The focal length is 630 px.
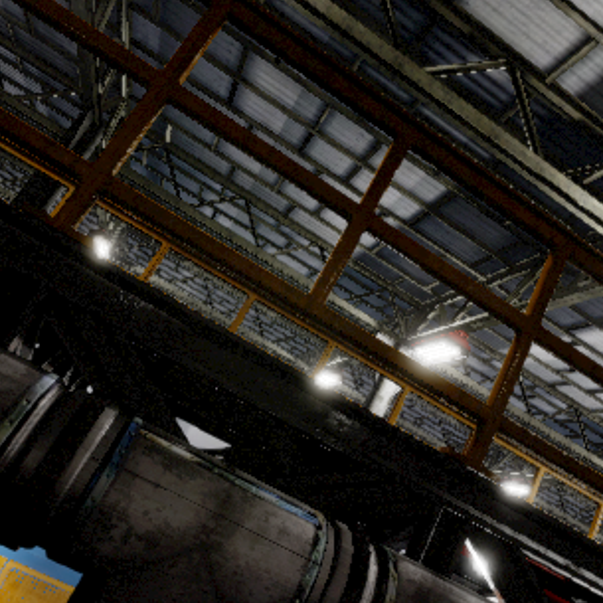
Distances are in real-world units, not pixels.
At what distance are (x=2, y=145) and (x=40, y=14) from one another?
4141mm

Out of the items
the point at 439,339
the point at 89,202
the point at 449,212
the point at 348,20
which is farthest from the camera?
the point at 439,339

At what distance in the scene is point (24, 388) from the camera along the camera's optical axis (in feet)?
6.44

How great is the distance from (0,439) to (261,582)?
2.84 feet

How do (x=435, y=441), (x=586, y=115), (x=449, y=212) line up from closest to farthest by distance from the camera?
1. (x=586, y=115)
2. (x=449, y=212)
3. (x=435, y=441)

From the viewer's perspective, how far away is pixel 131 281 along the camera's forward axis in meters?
2.56

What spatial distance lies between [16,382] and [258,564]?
0.91 m

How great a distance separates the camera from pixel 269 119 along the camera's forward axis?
10985 mm

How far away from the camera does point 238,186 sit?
13967 millimetres

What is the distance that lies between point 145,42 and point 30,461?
10.3 meters

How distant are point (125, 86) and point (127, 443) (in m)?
11.4

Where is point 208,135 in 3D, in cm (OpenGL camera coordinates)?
(-172, 318, -1265)

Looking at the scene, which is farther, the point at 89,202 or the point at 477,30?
the point at 477,30

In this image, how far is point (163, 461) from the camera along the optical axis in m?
2.01

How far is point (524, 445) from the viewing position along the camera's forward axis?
2880 millimetres

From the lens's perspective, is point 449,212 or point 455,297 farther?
point 455,297

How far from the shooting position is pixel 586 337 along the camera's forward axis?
1198 cm

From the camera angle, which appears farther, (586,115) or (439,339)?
(439,339)

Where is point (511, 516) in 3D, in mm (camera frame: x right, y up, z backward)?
(986, -1010, -2826)

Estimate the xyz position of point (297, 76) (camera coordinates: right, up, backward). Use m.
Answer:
(0.00, 3.29, -9.47)

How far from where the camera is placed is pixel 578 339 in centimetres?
1216

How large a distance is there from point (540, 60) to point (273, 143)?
565 cm

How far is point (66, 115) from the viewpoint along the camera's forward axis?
15272 millimetres
